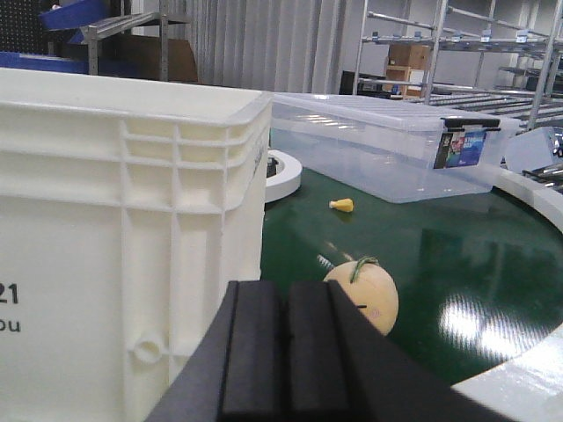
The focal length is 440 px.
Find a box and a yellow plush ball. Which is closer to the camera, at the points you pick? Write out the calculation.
Box: pixel (134, 179), depth ~ 24.4 cm
Yellow plush ball: pixel (368, 285), depth ~ 39.9 cm
Comparison: 24.4 < 39.9
Answer: box
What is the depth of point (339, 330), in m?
0.09
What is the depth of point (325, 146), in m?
1.07
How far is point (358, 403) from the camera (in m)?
0.07
